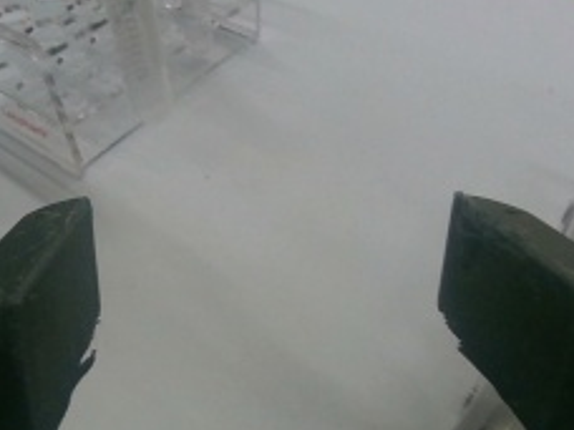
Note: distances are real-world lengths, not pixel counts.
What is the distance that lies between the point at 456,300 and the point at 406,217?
0.524 ft

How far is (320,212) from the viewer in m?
0.258

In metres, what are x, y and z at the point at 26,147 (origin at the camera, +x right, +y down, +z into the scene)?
(-0.140, -0.037, 0.283)

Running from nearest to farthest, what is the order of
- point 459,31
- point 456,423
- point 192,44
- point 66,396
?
1. point 66,396
2. point 456,423
3. point 192,44
4. point 459,31

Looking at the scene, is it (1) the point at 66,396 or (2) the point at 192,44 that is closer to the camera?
(1) the point at 66,396

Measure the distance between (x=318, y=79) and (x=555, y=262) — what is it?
0.862 ft

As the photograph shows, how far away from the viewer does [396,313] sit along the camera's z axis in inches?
8.82

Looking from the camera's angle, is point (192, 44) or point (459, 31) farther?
point (459, 31)

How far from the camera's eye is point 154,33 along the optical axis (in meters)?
0.267

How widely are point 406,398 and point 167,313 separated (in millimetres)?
98

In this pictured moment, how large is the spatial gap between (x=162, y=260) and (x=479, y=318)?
0.168 meters

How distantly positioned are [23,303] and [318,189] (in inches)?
8.21

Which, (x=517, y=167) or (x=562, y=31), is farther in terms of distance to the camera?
(x=562, y=31)

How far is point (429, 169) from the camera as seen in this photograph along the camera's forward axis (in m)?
0.279

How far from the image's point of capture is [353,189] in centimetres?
26.9

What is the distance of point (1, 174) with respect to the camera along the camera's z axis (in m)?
0.271

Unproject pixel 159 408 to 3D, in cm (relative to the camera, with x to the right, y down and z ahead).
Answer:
(-4.6, 7.1, 19.3)

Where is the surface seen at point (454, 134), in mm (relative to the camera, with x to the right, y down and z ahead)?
(86, -42, 297)

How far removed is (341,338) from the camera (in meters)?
0.215

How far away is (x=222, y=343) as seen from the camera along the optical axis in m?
0.212

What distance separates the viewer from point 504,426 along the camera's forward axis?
17.8cm

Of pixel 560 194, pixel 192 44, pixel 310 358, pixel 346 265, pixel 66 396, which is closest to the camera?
pixel 66 396

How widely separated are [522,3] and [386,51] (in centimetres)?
11.0
